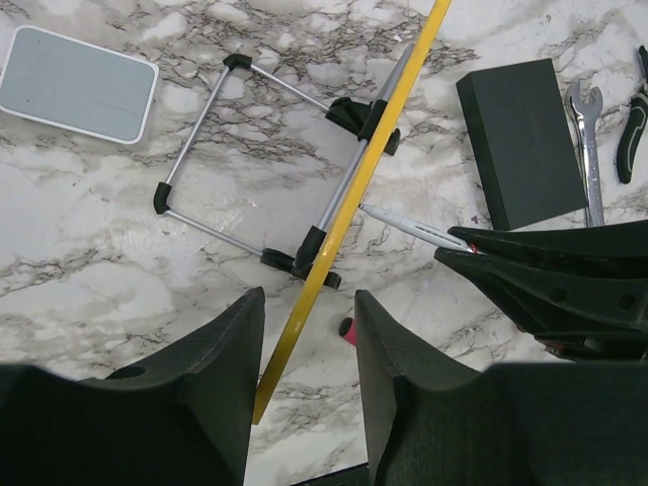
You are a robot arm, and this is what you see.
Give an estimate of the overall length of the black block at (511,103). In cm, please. 15.5
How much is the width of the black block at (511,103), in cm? 10.1
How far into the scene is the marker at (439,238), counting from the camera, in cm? 25.5
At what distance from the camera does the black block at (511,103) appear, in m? 0.386
